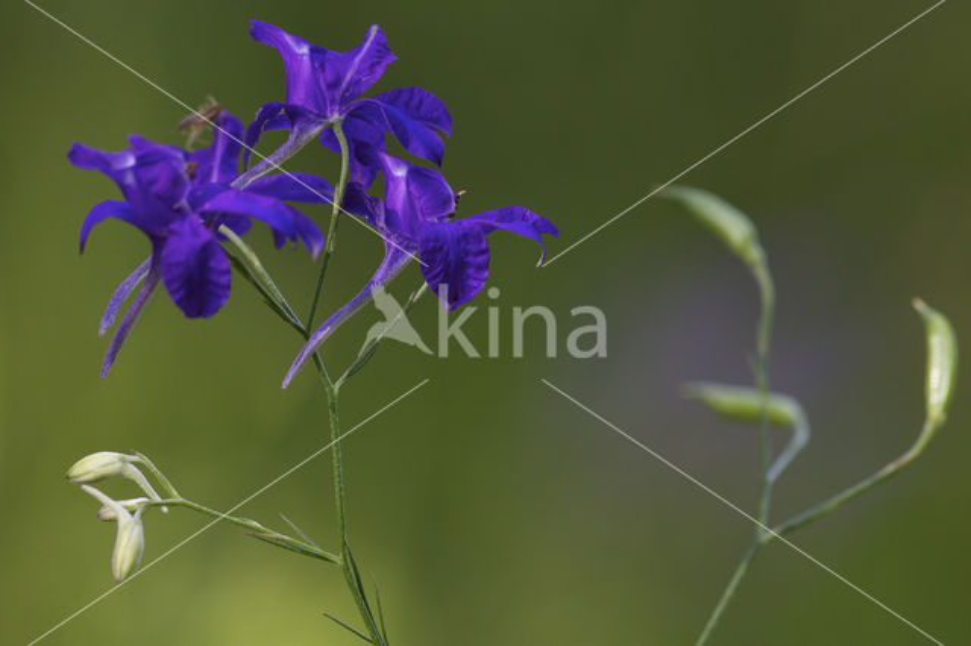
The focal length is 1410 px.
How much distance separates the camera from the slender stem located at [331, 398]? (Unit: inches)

6.1 in

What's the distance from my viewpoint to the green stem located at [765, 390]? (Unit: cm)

16.8 cm

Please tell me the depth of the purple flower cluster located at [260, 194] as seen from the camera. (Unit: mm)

155 mm

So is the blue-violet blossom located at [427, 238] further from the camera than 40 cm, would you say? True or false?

False

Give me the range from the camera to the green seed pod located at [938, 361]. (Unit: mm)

160 mm

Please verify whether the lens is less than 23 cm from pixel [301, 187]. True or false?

True

